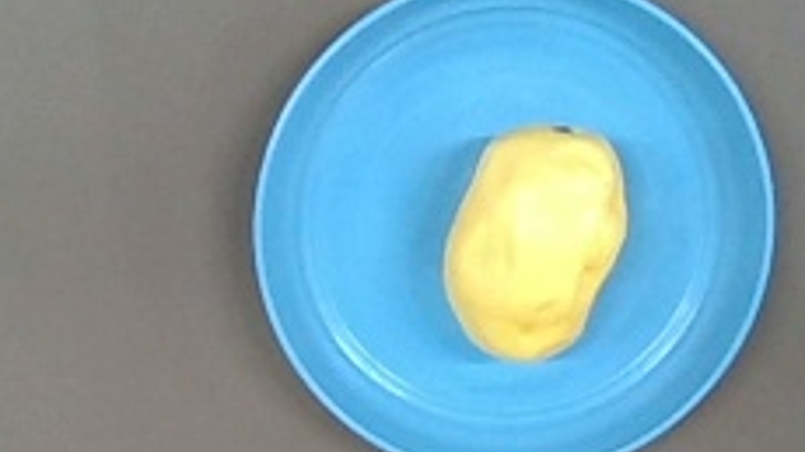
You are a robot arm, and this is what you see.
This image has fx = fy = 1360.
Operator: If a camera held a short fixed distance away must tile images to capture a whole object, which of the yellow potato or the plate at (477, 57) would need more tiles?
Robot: the plate
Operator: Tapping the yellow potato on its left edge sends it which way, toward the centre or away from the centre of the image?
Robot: away from the centre
